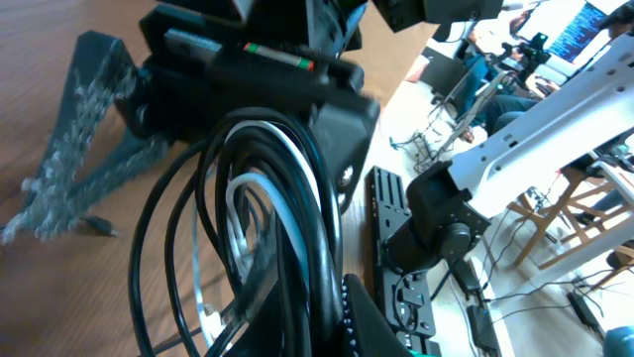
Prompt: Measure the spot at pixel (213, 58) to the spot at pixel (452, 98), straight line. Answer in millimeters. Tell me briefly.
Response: Estimated: 3505 mm.

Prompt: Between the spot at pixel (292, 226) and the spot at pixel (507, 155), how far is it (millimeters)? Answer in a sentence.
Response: That's roughly 302 mm.

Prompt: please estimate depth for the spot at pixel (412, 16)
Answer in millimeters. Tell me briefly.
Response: Depth: 182 mm.

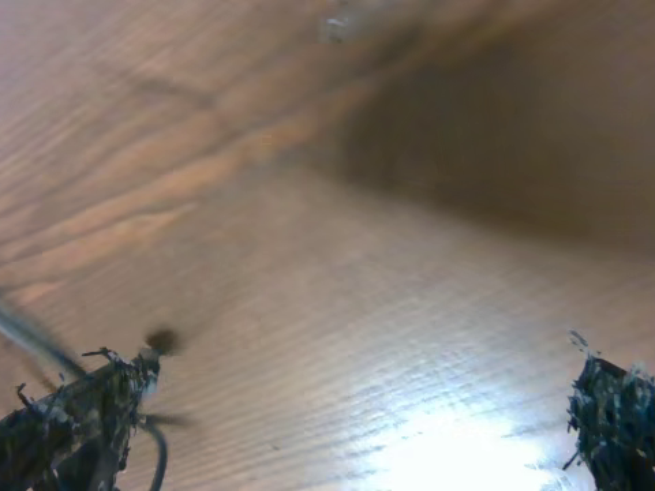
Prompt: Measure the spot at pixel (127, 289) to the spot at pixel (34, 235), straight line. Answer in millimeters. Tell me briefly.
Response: Estimated: 78 mm.

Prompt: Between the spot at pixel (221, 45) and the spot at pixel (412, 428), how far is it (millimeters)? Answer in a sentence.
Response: That's roughly 215 mm.

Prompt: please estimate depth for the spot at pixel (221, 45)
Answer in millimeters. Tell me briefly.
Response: Depth: 235 mm.

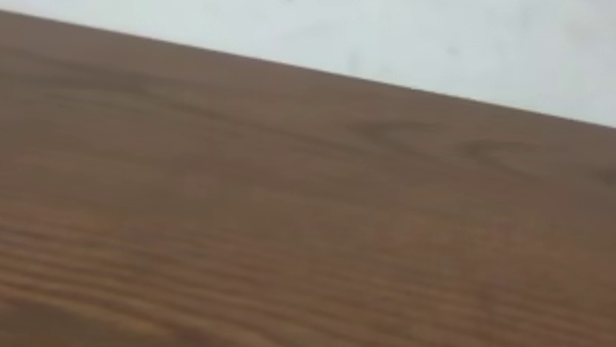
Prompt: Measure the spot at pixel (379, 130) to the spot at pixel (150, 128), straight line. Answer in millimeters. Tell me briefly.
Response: Estimated: 173 mm.

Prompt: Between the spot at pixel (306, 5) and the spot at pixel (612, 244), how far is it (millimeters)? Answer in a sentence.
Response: That's roughly 331 mm.

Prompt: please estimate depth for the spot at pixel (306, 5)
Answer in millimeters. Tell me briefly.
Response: Depth: 592 mm.

